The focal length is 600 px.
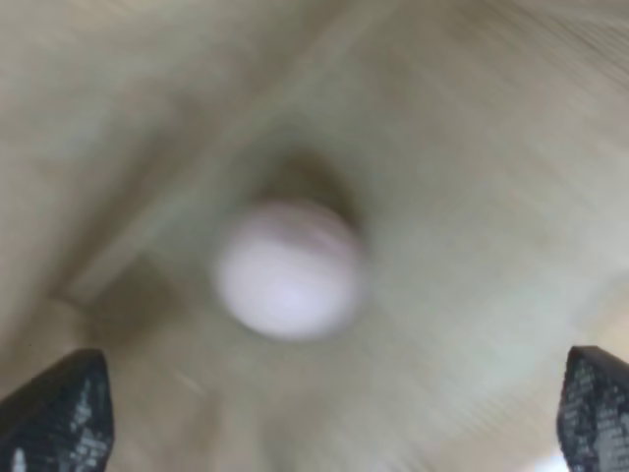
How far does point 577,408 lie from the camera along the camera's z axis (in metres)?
0.112

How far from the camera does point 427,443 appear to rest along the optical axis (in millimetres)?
264

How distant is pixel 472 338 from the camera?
257 millimetres

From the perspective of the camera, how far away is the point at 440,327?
26.1 cm
